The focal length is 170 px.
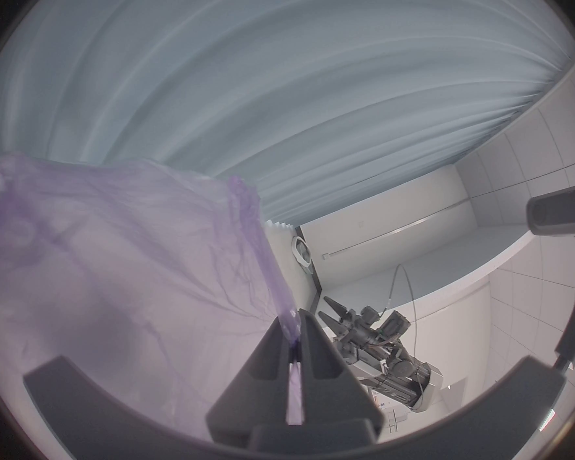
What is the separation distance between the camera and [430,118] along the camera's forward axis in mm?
576

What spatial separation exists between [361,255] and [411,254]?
0.77 meters

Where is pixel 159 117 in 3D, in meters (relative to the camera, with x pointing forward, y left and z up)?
(0.269, 0.279, 0.242)

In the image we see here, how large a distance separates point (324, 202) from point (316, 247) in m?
1.01

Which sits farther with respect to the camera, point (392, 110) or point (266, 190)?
point (266, 190)

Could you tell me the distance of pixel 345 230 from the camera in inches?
90.51

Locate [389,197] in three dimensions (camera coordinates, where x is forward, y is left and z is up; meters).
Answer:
(2.093, -1.408, 0.449)

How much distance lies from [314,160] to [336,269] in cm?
197.5

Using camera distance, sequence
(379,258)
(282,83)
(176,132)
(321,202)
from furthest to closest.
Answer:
(379,258), (321,202), (282,83), (176,132)

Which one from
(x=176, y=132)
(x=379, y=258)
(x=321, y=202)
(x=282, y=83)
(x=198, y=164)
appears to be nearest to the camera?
(x=176, y=132)

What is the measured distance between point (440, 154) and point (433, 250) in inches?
58.43

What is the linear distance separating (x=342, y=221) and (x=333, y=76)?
207.0 cm

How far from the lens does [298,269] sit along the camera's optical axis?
6.516ft

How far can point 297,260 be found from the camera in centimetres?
201.4

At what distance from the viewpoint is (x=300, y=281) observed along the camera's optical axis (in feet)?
6.22

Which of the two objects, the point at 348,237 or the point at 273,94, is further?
the point at 348,237

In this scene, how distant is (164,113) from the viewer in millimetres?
265

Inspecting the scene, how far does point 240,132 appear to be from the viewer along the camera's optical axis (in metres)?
0.44

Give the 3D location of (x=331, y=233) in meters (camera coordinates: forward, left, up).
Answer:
(2.348, -0.622, -0.054)

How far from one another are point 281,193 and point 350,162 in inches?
17.41

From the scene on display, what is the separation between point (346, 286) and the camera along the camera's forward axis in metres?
2.34

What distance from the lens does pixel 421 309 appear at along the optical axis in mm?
1347
